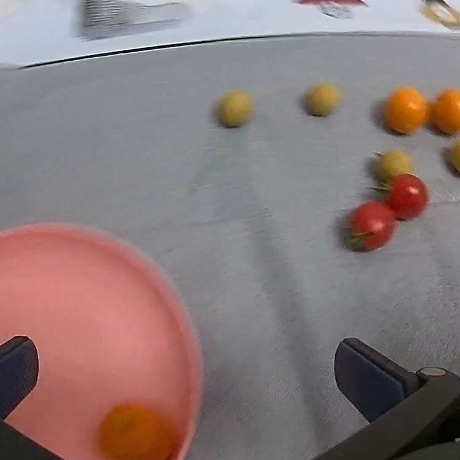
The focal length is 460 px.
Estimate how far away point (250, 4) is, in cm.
44.5
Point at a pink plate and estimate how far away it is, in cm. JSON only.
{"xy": [107, 323], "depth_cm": 26.6}
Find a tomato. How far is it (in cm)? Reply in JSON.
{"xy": [373, 221], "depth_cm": 27.9}
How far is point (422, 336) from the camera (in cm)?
25.1
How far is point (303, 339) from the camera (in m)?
0.260
